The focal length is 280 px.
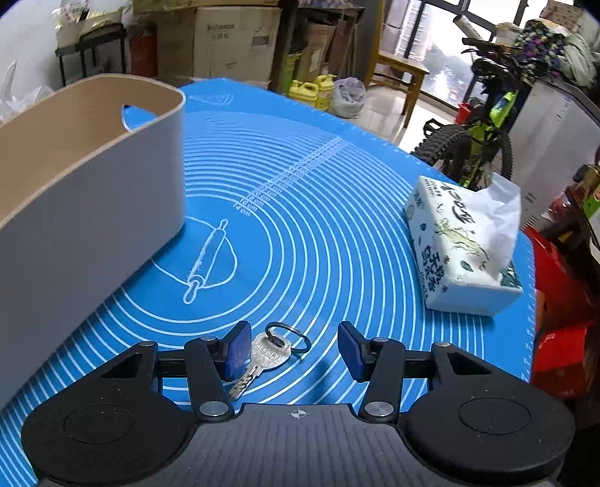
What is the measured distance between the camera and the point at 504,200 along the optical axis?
21.0 cm

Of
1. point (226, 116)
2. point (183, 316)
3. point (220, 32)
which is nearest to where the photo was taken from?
point (183, 316)

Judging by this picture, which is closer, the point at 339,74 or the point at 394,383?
the point at 394,383

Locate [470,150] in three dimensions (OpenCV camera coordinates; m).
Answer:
(0.429, -0.284, 0.560)

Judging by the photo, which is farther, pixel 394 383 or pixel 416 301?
pixel 416 301

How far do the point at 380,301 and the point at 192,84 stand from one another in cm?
53.2

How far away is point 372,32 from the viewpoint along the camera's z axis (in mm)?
1323

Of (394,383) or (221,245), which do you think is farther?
(221,245)

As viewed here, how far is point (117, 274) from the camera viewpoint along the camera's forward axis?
16.8 cm

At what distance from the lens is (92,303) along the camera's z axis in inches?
6.09

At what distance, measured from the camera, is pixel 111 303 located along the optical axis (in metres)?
0.178

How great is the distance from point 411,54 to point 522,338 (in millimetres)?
2933

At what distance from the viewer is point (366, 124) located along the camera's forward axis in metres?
1.510

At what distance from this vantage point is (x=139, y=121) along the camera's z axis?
0.342 meters

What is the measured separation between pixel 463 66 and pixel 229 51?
245.7 cm

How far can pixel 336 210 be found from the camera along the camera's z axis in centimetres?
27.8

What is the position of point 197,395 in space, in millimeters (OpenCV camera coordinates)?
(-26, 33, 63)

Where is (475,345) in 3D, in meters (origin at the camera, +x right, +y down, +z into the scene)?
(0.158, 0.072, 0.206)

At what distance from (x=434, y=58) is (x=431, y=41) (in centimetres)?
19.4

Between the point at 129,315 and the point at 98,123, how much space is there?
0.218 metres

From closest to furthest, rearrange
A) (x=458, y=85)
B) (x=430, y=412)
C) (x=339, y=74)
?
(x=430, y=412), (x=339, y=74), (x=458, y=85)

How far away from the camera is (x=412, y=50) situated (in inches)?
77.97

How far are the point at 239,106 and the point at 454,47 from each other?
276.5cm
